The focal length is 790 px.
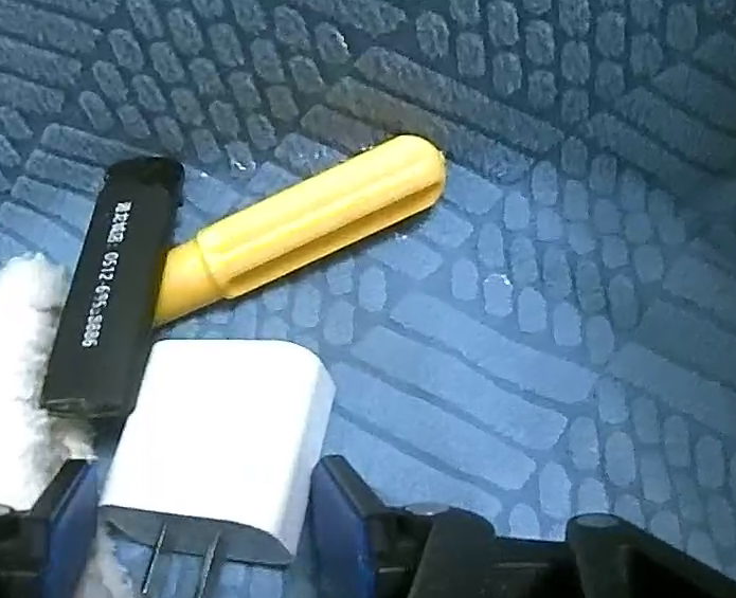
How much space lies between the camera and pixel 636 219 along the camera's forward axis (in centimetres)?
20.3

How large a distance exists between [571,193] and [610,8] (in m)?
0.056

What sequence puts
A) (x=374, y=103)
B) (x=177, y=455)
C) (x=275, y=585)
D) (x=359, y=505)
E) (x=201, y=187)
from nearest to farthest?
1. (x=359, y=505)
2. (x=177, y=455)
3. (x=275, y=585)
4. (x=374, y=103)
5. (x=201, y=187)

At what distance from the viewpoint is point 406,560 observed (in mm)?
100

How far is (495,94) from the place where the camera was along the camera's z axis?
7.60 inches

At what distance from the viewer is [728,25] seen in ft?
0.546

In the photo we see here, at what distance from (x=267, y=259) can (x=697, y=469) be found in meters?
0.117

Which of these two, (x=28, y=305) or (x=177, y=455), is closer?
(x=177, y=455)

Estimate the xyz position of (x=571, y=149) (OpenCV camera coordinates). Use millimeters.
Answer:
(56, -39, 205)

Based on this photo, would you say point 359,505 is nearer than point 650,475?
Yes

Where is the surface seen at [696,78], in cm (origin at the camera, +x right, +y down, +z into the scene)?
(8.4, -5.3, 18.0)

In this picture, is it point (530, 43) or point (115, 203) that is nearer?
point (530, 43)

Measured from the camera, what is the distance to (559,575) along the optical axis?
92 mm

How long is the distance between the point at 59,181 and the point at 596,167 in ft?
0.506

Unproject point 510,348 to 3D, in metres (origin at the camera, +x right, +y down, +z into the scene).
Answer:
(0.036, 0.012, 0.193)

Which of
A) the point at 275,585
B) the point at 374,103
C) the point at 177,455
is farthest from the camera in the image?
the point at 374,103

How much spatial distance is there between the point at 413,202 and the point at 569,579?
0.131 metres

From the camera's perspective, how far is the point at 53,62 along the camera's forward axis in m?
0.182

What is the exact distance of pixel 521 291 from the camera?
0.200 m

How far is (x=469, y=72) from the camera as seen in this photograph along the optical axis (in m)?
0.187

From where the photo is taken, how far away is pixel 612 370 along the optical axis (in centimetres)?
18.5

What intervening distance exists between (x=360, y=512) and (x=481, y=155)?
127 millimetres

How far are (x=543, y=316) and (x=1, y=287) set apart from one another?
0.134 meters
